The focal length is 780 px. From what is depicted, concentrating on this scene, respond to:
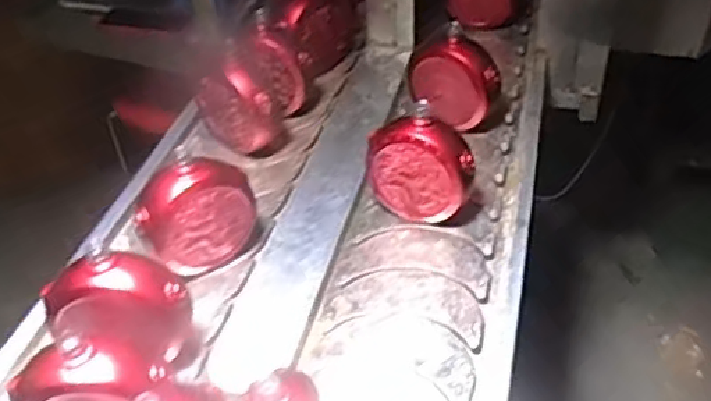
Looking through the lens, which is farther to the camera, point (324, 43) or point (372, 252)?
point (324, 43)

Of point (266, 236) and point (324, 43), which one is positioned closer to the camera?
point (266, 236)

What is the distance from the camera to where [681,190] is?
215.1cm

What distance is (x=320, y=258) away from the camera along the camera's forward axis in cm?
95.6

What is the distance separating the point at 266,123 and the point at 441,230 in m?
0.295

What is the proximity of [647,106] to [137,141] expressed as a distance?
51.20 inches

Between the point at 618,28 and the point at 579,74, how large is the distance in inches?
13.07

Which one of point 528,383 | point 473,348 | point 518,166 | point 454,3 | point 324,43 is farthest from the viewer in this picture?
point 528,383

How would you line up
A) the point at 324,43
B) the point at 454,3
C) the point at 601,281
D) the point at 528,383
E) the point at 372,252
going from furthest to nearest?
the point at 601,281 → the point at 528,383 → the point at 454,3 → the point at 324,43 → the point at 372,252

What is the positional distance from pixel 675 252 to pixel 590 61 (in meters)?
0.803

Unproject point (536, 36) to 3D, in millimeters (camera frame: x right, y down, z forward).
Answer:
(305, -276, 1311)

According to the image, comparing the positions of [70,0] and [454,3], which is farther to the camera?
[70,0]

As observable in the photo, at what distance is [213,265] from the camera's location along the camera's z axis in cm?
95.1

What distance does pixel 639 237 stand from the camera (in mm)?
1888

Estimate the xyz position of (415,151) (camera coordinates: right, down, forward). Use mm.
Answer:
(73, -60, 948)

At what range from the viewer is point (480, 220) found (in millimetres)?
1007

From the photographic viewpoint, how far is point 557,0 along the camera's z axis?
49.80 inches

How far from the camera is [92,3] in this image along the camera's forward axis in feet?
5.217

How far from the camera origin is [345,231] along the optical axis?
3.284ft

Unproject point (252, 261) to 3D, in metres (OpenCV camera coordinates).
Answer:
(-0.124, 0.074, 0.968)

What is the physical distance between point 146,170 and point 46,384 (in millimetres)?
511

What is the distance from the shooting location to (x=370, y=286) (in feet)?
3.062

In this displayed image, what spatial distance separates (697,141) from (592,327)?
28.78 inches
